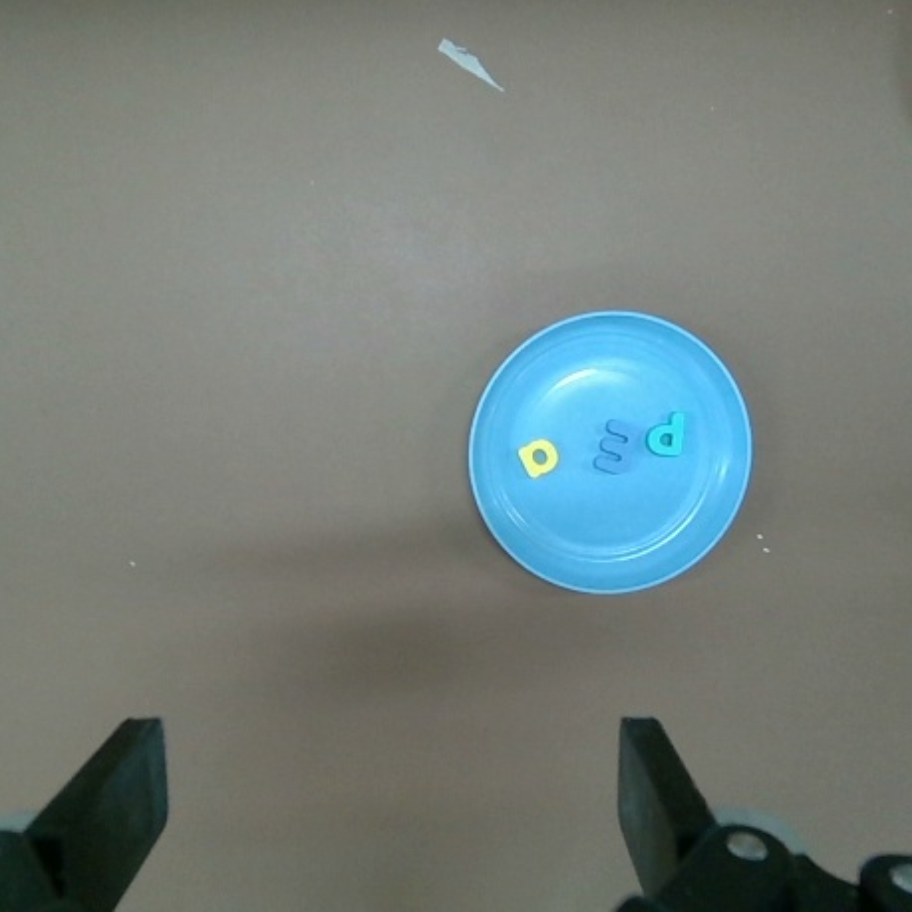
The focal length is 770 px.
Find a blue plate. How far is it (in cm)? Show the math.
Pixel: (610, 426)
Opposite edges: (469, 453), (750, 453)
Size in the image = 750 − 469 = 281 px
Real size ≈ 19.6 cm
Distance = focal length × real size ÷ size in the image = 770 × 19.6 ÷ 281 = 53.7 cm
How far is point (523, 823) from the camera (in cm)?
58.8
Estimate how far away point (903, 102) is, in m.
0.536
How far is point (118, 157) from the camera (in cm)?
53.1
